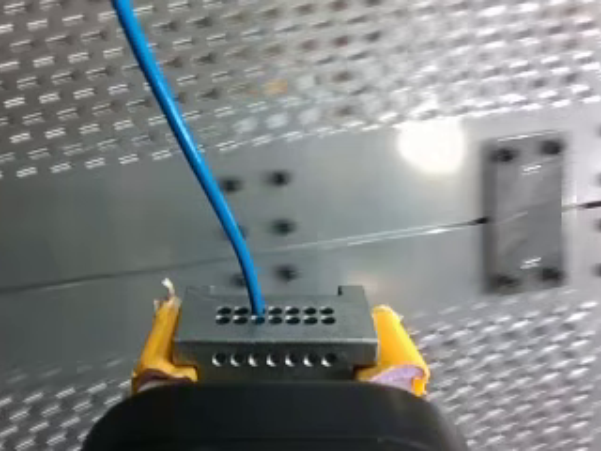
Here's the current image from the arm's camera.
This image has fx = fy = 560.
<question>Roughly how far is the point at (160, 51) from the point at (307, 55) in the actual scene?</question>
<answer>about 9 centimetres</answer>
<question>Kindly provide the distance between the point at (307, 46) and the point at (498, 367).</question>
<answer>about 24 centimetres</answer>
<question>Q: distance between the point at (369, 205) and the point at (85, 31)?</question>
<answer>about 20 centimetres</answer>
